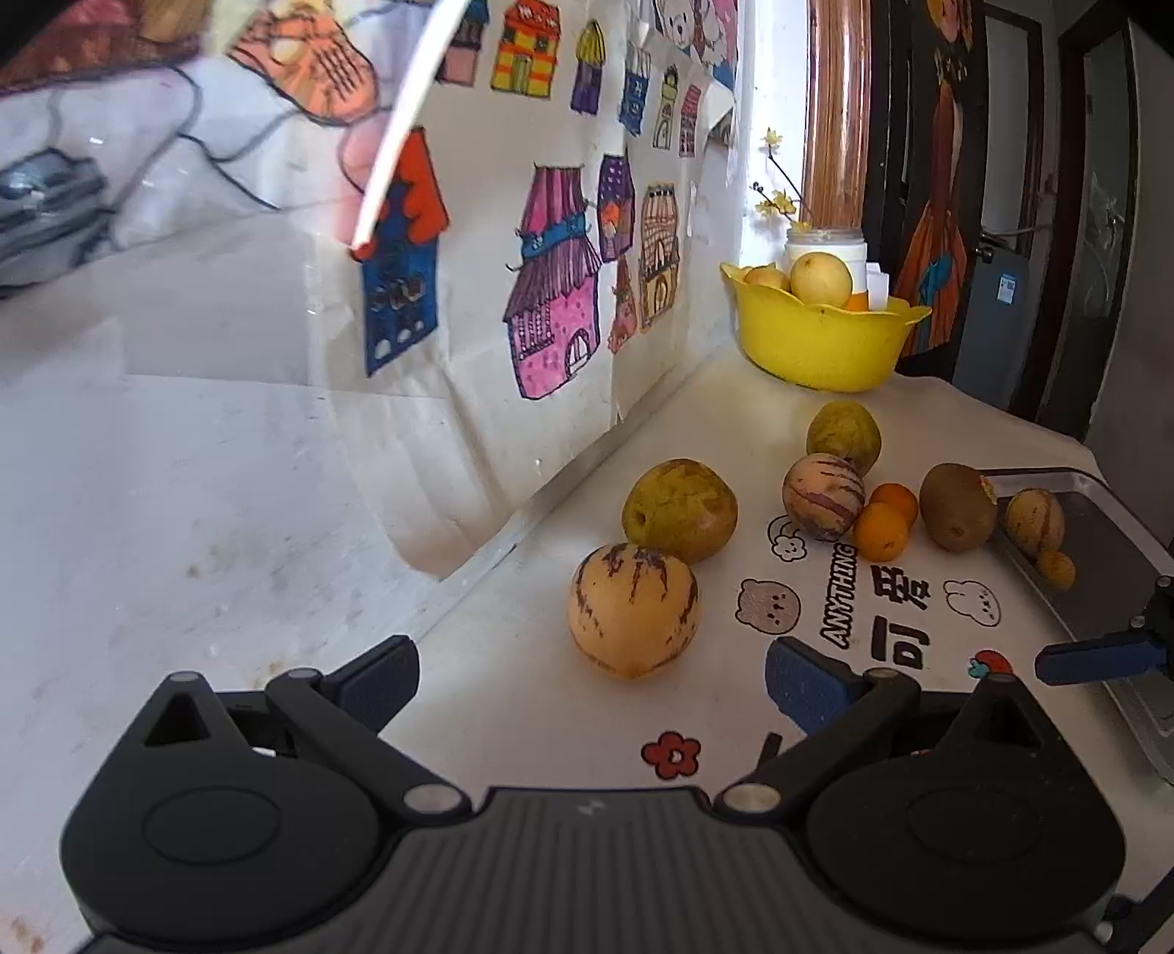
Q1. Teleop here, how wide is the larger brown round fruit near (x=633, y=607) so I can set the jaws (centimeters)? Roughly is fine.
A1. 5 cm

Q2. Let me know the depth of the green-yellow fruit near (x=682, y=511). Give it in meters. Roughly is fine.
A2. 0.24 m

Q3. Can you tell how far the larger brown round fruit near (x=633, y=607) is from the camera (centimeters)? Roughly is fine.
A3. 19 cm

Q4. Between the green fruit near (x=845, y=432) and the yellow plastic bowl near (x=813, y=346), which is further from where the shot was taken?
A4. the yellow plastic bowl

